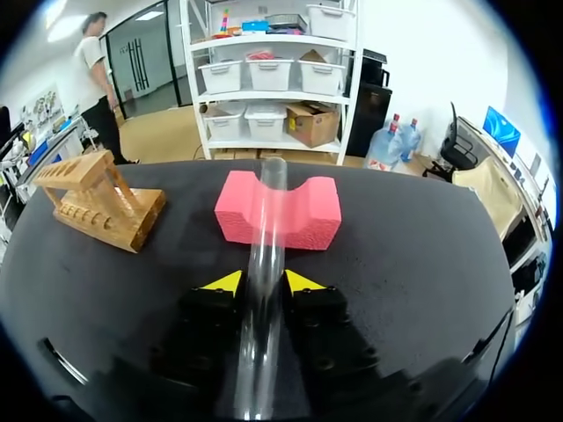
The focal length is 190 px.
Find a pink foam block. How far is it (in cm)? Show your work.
Location: (310, 211)
Edge pixels: (216, 206), (340, 215)
Span in the image = √((340 - 216)² + (215 - 206)²) = 124 px
Actual span ≈ 8.1 cm
Distance from the camera = focal length · actual span / span in the image = 190 · 8.1 / 124 = 12.4 cm
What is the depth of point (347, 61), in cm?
115.2
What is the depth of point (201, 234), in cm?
14.9
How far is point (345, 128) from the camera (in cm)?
124.0
